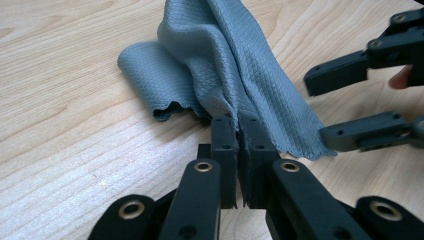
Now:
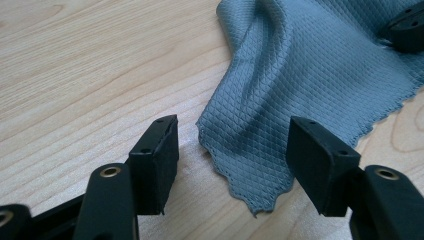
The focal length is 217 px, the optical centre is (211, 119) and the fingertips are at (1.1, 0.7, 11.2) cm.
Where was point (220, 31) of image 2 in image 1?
[125, 83]
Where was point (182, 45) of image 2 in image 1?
[76, 103]
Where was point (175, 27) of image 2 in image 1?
[71, 81]
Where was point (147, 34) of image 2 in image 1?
[37, 90]
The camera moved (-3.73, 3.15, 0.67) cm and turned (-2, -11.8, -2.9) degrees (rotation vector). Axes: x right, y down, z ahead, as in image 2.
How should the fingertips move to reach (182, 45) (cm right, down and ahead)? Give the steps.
Same point in image 1: (76, 103)
Lens distortion: small
Corrected for the turn = (76, 103) rotated by (2, 11.8, 2.9) degrees = (132, 92)
Parallax in x = 132 − 182 = -50 px
Pixels from centre = 132 − 211 = -79 px
Depth = (focal length × move right − pixels from centre × move ahead) ÷ parallax = (217 × (-3.73) − (-79) × 0.67) ÷ (-50) = (-809.41 − (-52.93)) ÷ (-50) = -756.48 ÷ (-50) = 15.1 cm
Right of the camera = (x − centre x) × depth ÷ focal length = (182 − 211) × 15.1 ÷ 217 = -2.0 cm
Down from the camera = (y − centre y) × depth ÷ focal length = (45 − 119) × 15.1 ÷ 217 = -5.1 cm
Offset = (right, down, depth) − fingertips = (-2.0, -5.1, 15.1) − (1.1, 0.7, 11.2) = (-3.1, -5.8, 3.9) cm
Between the fingers? no
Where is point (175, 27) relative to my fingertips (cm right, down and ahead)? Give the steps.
Same point in image 1: (71, 81)
Lens distortion: small
Corrected for the turn = (71, 81) rotated by (2, 11.8, 2.9) degrees = (129, 72)
Parallax in x = 129 − 175 = -46 px
Pixels from centre = 129 − 211 = -82 px
Depth = (focal length × move right − pixels from centre × move ahead) ÷ parallax = (217 × (-3.73) − (-82) × 0.67) ÷ (-46) = (-809.41 − (-54.94)) ÷ (-46) = -754.47 ÷ (-46) = 16.4 cm
Right of the camera = (x − centre x) × depth ÷ focal length = (175 − 211) × 16.4 ÷ 217 = -2.7 cm
Down from the camera = (y − centre y) × depth ÷ focal length = (27 − 119) × 16.4 ÷ 217 = -7.0 cm
Offset = (right, down, depth) − fingertips = (-2.7, -7.0, 16.4) − (1.1, 0.7, 11.2) = (-3.8, -7.7, 5.2) cm
Between the fingers? no
